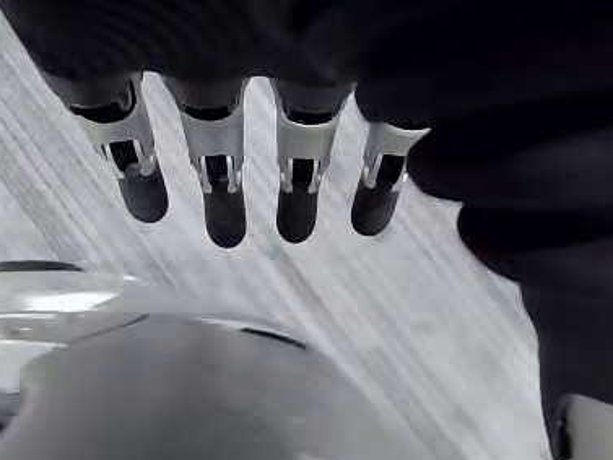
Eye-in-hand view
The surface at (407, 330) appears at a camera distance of 557 millimeters.
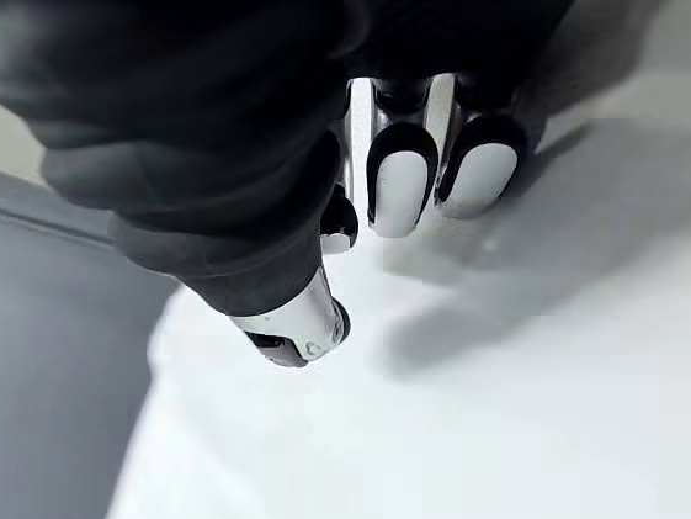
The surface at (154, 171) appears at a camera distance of 49 millimeters.
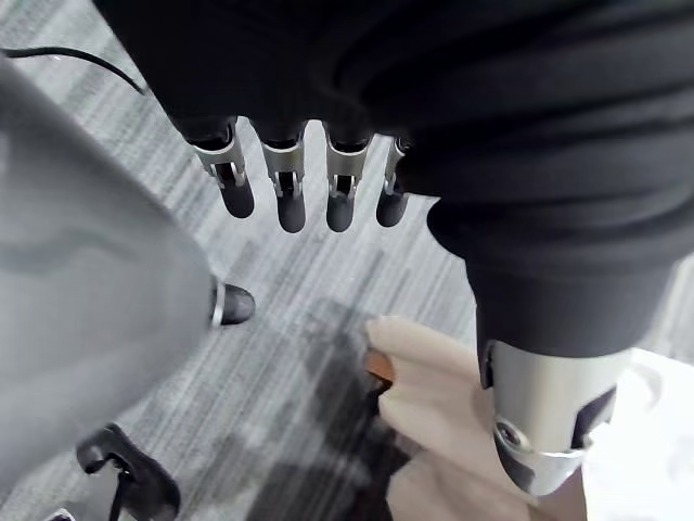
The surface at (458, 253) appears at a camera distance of 70 millimeters.
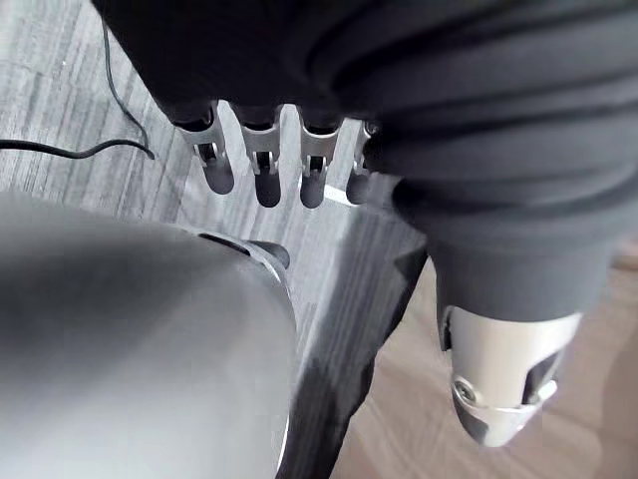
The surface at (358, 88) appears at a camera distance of 55 millimeters.
